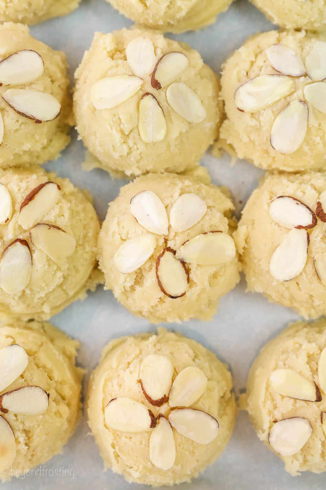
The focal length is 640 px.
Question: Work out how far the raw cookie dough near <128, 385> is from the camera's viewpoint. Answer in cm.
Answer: 20.3 centimeters.

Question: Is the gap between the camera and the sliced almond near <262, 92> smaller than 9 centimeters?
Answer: Nope.

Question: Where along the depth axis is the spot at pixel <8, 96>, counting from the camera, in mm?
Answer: 201 millimeters.

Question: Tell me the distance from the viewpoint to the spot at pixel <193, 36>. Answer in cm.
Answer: 22.3 centimeters.

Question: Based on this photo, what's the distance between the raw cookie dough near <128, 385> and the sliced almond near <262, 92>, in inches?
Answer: 4.0 inches.

